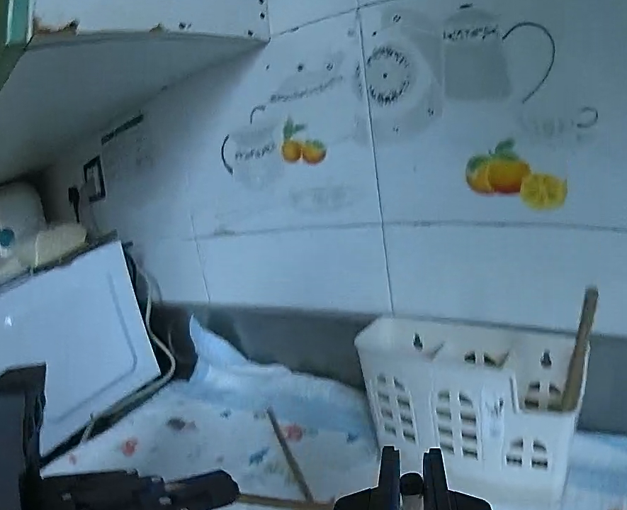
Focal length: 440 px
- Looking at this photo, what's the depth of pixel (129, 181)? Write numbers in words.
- thirty inches
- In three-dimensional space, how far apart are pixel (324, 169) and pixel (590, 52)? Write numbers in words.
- twelve inches
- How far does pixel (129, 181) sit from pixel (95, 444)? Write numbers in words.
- eighteen inches
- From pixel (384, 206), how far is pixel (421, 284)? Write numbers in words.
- four inches
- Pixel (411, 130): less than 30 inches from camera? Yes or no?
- yes
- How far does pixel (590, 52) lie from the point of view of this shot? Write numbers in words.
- twelve inches
